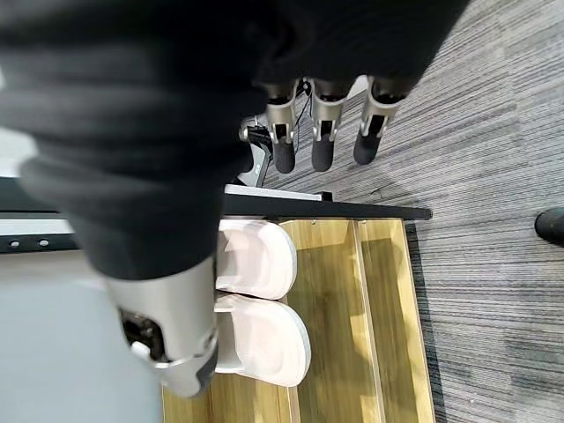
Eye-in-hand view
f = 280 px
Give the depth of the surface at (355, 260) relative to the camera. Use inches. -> Approx. 18.4 inches.
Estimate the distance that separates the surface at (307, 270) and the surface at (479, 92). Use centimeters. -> Approx. 50.7 centimeters.
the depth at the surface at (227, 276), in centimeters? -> Approx. 40.5 centimeters.
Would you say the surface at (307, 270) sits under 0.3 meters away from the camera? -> No.
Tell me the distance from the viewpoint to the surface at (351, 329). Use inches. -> Approx. 18.3 inches.
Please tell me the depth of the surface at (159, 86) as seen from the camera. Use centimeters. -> Approx. 4.3 centimeters.
